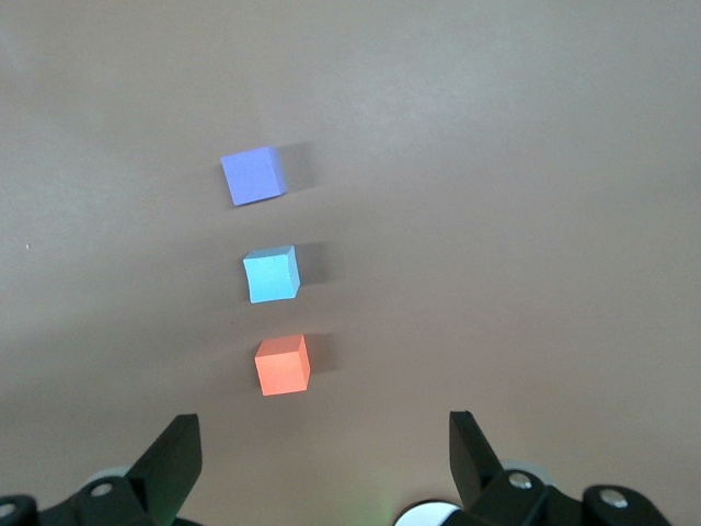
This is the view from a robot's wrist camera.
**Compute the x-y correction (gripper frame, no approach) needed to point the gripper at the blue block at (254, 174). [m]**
Shift 0.104m to the left and 0.127m up.

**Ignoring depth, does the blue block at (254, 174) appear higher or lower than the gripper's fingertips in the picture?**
In the picture, the blue block at (254, 174) appears higher than the gripper's fingertips.

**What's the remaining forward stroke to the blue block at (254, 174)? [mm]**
363mm along the approach axis.

